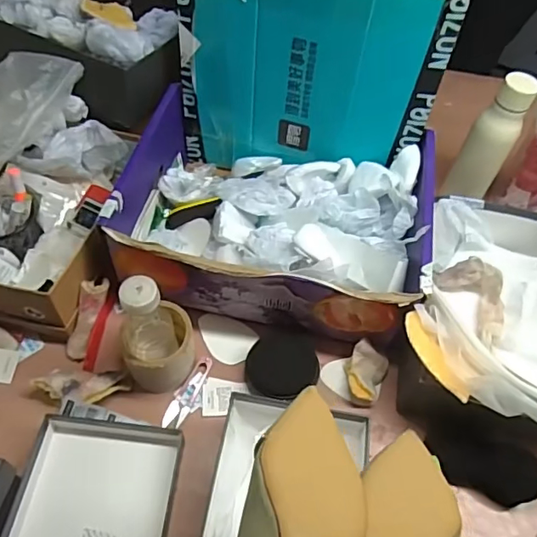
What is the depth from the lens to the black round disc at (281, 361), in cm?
68.3
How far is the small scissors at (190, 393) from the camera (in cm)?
66.6
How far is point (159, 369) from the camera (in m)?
0.603
